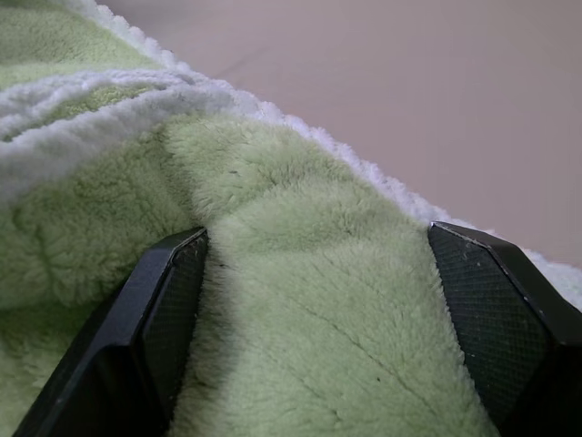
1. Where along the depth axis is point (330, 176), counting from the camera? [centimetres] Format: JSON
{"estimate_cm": 10.0}
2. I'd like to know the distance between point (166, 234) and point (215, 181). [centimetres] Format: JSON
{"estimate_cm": 1.9}
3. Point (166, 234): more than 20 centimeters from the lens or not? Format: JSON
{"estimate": false}
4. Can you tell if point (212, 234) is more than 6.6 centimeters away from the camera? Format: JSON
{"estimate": true}
